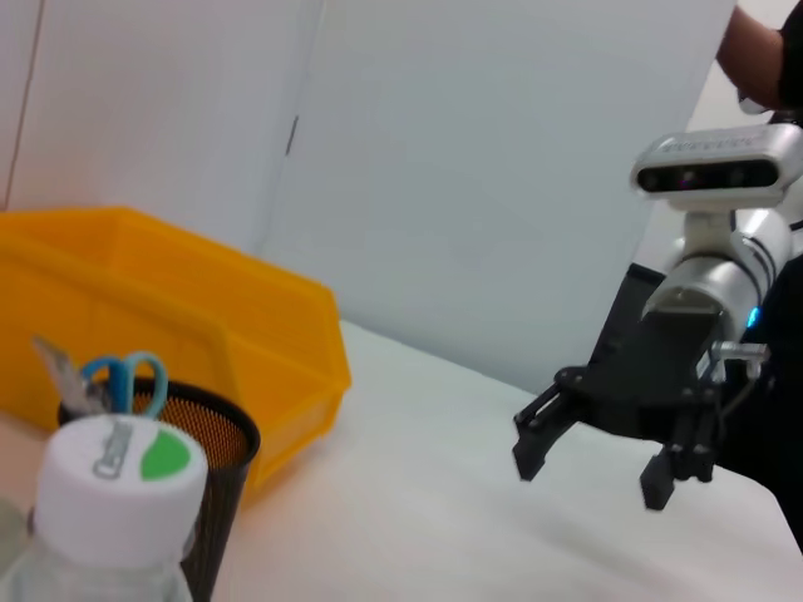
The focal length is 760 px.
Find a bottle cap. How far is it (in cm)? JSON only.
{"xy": [121, 477], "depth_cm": 14.3}
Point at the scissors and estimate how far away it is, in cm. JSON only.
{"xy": [121, 369], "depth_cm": 28.7}
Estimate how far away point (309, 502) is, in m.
0.488
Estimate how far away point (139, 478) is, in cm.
14.5
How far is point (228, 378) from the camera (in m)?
0.408
